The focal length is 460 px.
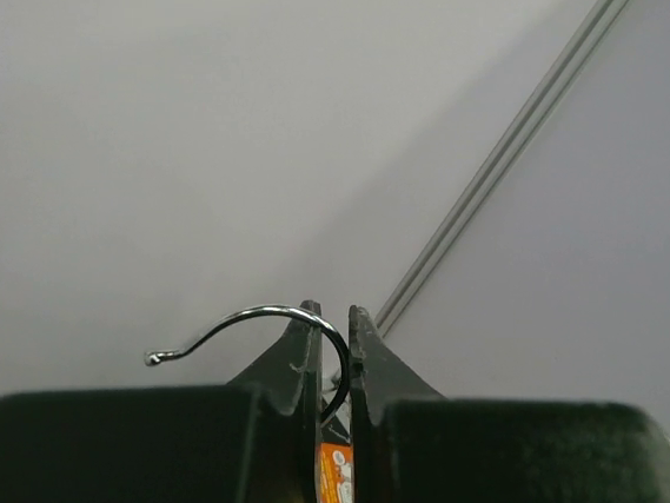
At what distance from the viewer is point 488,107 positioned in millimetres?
646

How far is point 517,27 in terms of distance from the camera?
0.576 m

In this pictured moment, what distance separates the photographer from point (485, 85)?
0.613 m

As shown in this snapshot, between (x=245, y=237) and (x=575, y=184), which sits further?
(x=575, y=184)

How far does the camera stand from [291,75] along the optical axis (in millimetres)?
430

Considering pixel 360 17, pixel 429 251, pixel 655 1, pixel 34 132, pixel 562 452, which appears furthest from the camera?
pixel 429 251

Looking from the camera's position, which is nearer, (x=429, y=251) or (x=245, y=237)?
(x=245, y=237)

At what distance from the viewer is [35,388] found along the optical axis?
48.8 cm

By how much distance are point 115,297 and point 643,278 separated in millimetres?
647

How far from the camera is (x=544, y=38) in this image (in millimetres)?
620

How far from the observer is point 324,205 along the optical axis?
57.6cm

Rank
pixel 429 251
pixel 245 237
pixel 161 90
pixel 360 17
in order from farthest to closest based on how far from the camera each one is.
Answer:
pixel 429 251 > pixel 245 237 > pixel 360 17 > pixel 161 90

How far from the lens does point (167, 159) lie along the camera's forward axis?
410 millimetres

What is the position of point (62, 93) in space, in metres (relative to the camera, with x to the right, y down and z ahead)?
(-0.193, -0.112, 0.329)

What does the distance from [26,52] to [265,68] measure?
17.9cm

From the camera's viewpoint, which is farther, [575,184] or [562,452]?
[575,184]

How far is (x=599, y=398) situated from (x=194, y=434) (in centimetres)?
72.8

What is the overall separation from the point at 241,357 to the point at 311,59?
0.442 m

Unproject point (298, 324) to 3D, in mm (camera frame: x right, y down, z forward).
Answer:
(-10, 20, 126)

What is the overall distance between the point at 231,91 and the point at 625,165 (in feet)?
1.746

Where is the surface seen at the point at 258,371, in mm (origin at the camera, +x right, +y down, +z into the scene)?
(-15, 24, 91)

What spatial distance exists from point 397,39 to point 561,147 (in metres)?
0.342

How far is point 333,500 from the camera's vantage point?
0.666 m
